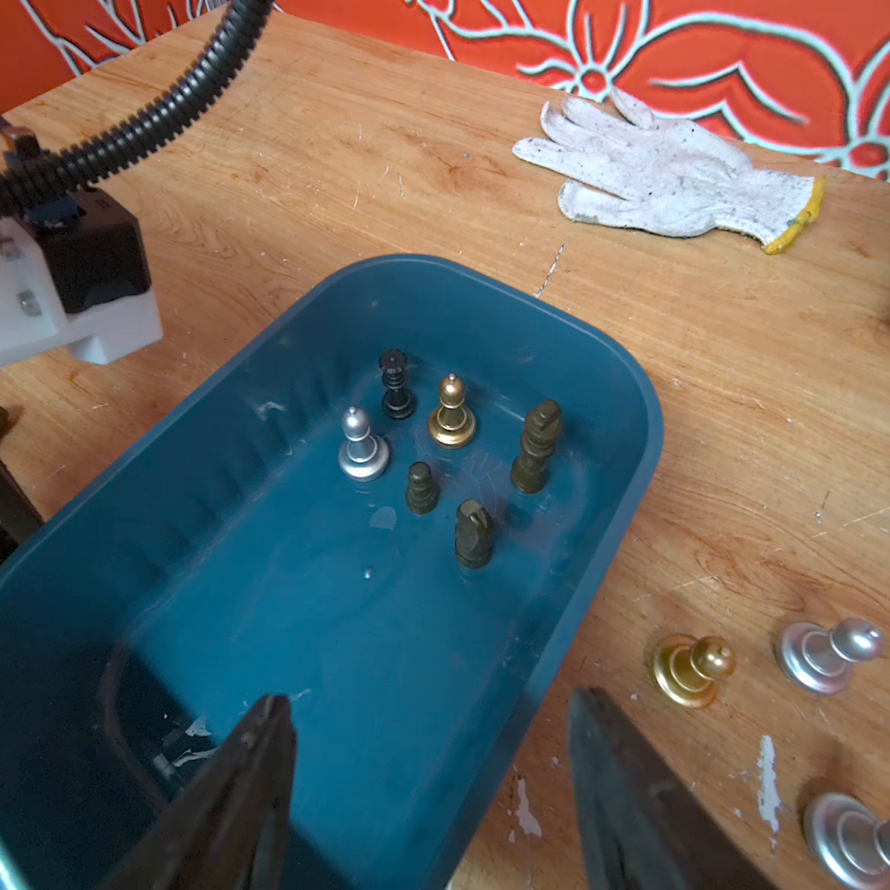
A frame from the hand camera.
Is the shortest distance from the gold pawn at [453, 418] to the gripper's pointing ray at most 40 mm?
yes
Is the silver pawn at [364, 455] close enough for the gripper's fingertips, given they can travel 80 mm at most?
no
